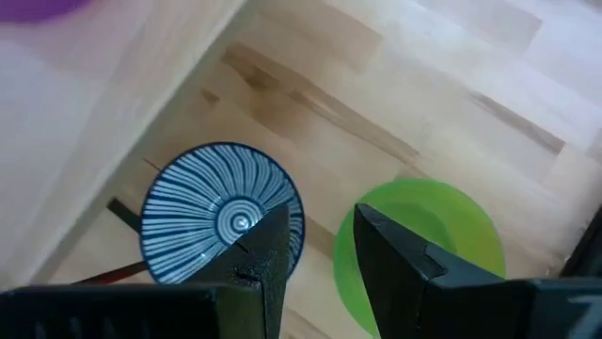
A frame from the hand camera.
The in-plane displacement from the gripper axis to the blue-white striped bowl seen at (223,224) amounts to 7.6cm left and 8.1cm down.
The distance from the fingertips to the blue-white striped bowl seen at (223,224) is 17.4cm.
